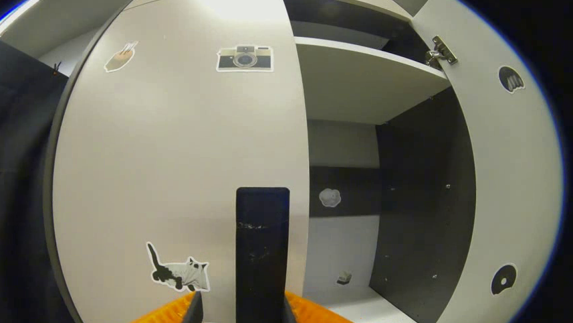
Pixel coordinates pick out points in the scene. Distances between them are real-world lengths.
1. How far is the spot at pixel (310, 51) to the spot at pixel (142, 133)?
8.6 inches
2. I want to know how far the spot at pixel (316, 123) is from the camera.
18.2 inches
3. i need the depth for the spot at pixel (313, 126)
18.1 inches
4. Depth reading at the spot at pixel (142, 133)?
6.2 inches
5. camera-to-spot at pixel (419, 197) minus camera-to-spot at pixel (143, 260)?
7.6 inches
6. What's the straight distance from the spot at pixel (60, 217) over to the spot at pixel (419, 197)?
20.5 inches
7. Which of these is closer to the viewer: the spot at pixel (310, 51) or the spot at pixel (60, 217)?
The spot at pixel (60, 217)
